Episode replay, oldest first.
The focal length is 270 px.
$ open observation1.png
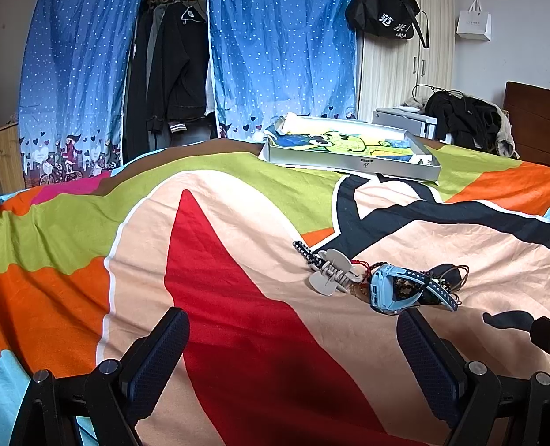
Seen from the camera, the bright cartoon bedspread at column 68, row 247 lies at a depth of 0.31 m.
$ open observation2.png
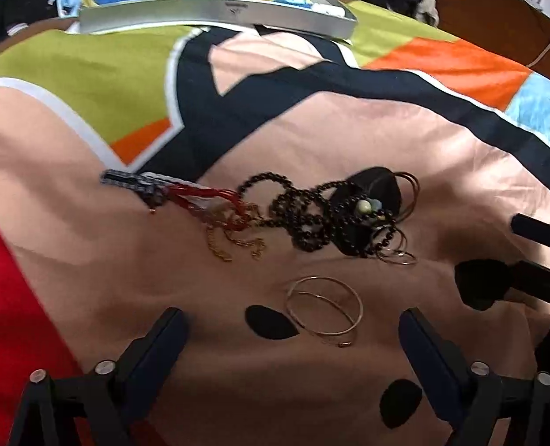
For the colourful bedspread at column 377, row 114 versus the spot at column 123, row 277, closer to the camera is the spot at column 123, row 277.
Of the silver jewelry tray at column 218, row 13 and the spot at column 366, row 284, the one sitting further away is the silver jewelry tray at column 218, row 13.
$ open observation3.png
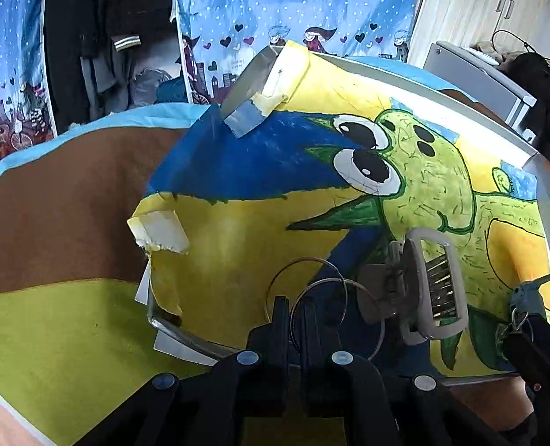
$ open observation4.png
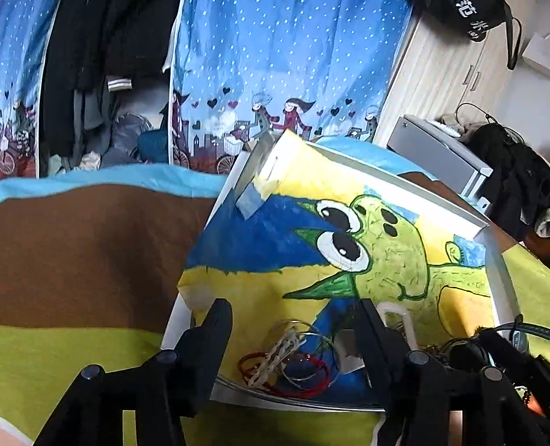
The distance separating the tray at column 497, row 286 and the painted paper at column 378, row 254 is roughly 0.20 m.
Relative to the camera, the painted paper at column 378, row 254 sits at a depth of 0.26 m.
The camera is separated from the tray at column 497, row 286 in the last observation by 0.27 m.
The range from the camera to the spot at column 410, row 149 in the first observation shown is 0.62 m.
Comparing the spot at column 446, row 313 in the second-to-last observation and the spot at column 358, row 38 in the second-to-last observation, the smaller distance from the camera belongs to the spot at column 446, row 313 in the second-to-last observation.
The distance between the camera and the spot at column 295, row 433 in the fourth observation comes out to 0.13 m.
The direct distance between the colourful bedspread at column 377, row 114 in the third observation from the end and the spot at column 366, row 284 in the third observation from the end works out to 0.18 m.
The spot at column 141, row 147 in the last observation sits 0.86 m from the camera.
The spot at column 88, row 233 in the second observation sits 0.14 m from the camera.
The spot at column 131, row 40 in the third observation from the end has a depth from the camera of 0.19 m.
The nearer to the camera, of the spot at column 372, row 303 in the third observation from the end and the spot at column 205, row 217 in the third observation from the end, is the spot at column 372, row 303 in the third observation from the end.
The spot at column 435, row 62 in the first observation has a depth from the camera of 1.18 m.
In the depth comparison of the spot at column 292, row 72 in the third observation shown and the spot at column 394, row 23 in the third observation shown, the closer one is the spot at column 292, row 72 in the third observation shown.
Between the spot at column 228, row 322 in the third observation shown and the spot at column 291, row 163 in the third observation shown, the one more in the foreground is the spot at column 228, row 322 in the third observation shown.
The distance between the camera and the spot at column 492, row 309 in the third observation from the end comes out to 0.14 m.
